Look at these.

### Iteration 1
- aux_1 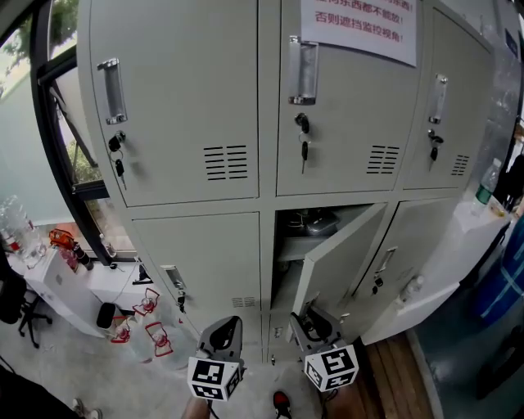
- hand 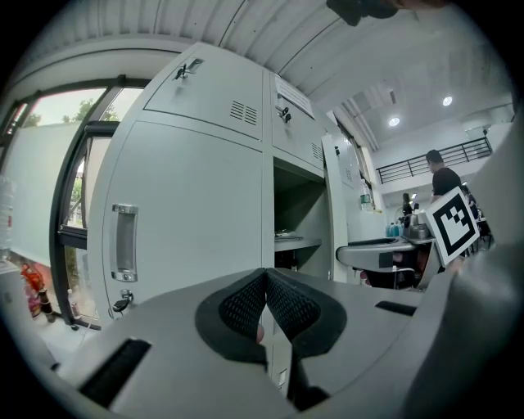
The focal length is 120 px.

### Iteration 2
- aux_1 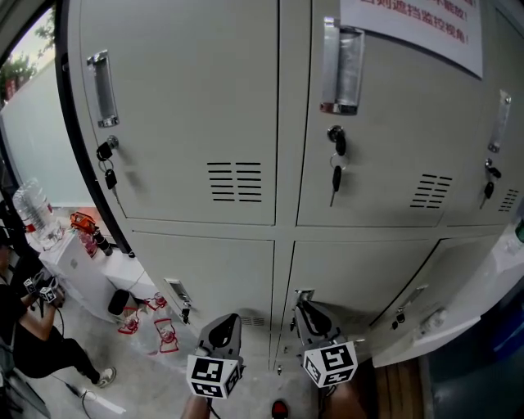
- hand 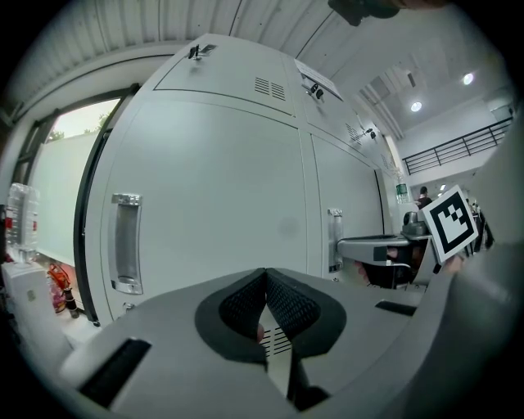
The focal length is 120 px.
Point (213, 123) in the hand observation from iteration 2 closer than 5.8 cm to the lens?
No

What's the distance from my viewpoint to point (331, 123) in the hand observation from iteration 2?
About 24.8 cm

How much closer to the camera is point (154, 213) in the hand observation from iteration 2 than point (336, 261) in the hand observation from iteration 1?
7.2 cm

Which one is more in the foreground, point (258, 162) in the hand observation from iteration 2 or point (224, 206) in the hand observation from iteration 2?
Point (224, 206) in the hand observation from iteration 2

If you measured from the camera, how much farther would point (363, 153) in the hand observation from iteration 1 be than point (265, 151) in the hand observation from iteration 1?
About 405.7 cm

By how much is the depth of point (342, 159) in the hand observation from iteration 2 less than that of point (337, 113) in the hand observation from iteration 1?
284.1 cm

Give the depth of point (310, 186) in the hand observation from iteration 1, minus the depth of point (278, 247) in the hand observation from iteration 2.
32.9 cm

